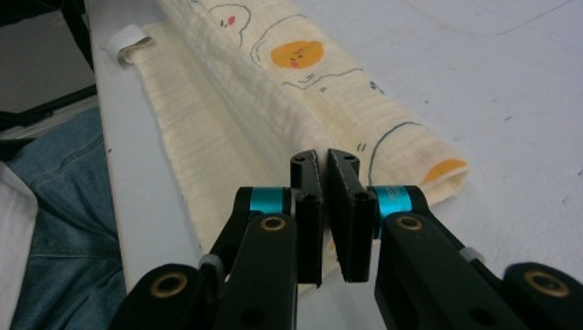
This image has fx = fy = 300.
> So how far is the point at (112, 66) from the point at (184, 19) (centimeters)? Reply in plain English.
The segment joining the point at (112, 66) and the point at (184, 19) has a length of 8.7cm.
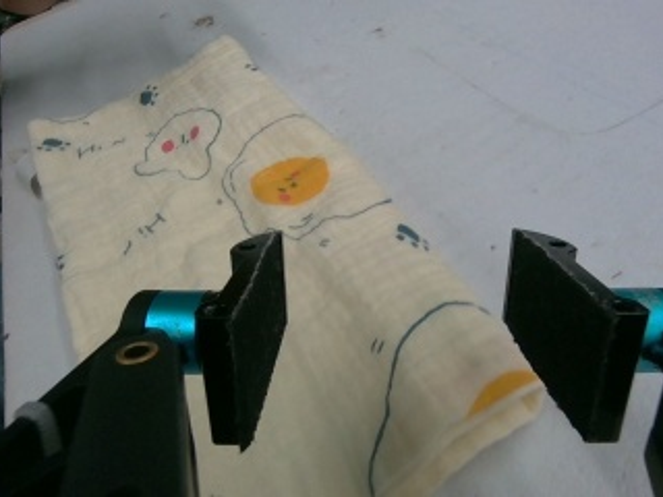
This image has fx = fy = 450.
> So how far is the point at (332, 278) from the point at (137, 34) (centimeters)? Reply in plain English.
The segment joining the point at (332, 278) and the point at (137, 34) has a length of 33.4cm.
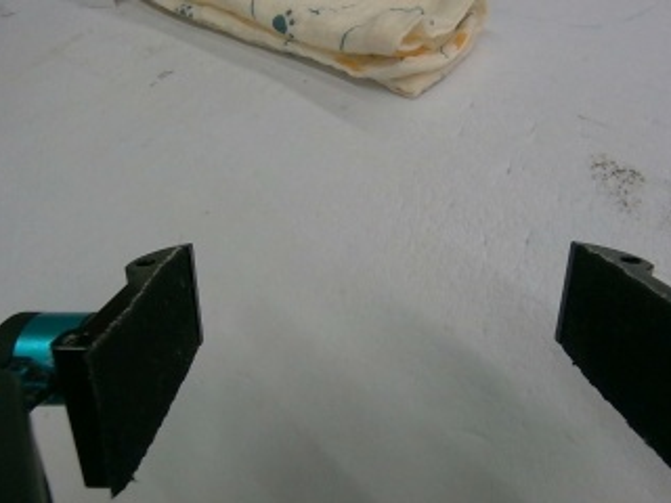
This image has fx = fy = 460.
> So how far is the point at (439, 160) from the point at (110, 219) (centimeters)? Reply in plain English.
The segment joining the point at (439, 160) and the point at (110, 219) has a length of 13.4cm.
